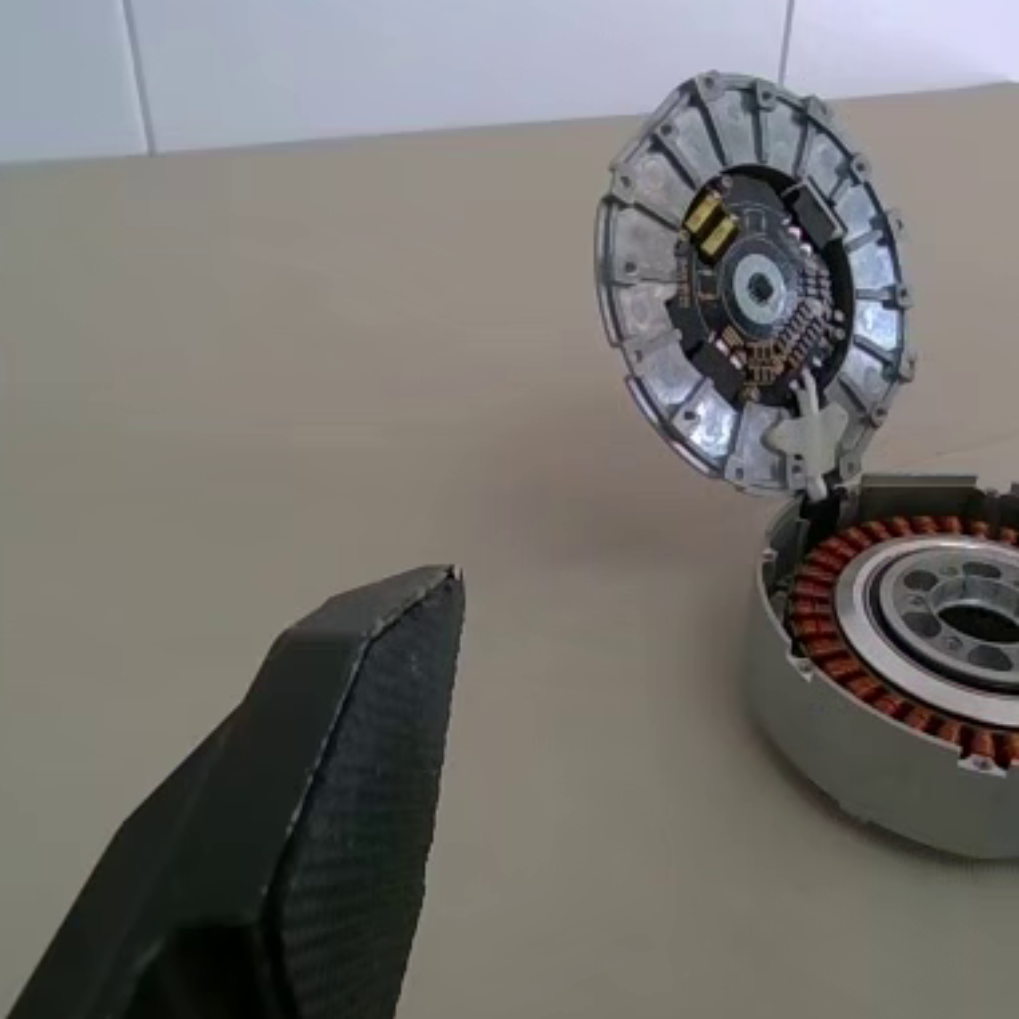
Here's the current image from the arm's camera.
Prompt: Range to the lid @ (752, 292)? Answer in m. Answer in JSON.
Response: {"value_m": 0.245}

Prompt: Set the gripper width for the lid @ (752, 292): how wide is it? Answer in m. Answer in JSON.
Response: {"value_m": 0.074}

